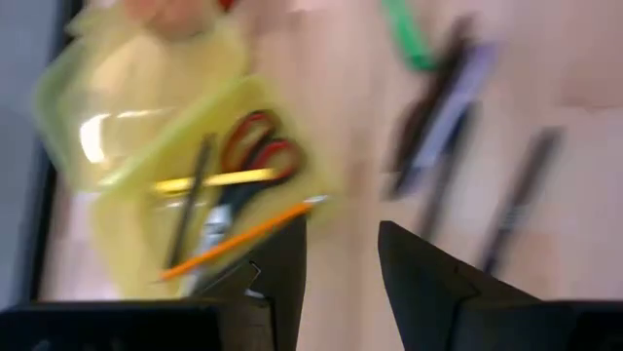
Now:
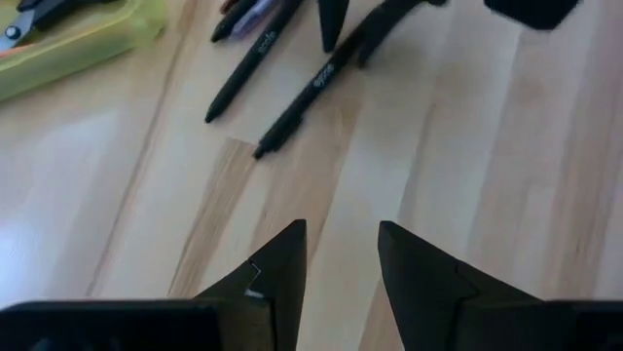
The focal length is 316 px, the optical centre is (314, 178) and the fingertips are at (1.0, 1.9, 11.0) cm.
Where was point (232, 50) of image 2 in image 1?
[407, 202]
